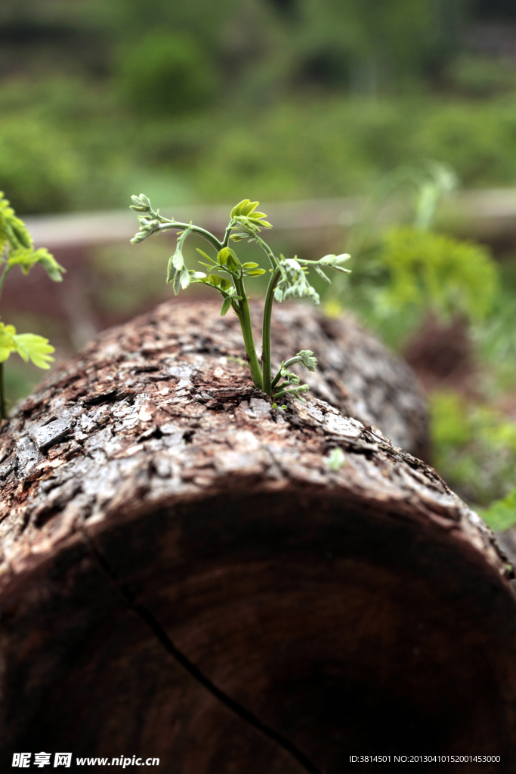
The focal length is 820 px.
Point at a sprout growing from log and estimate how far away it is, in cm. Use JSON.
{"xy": [234, 283], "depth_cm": 41.7}
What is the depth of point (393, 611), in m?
0.388
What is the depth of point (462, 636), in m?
0.387
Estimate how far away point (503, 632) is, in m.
0.384
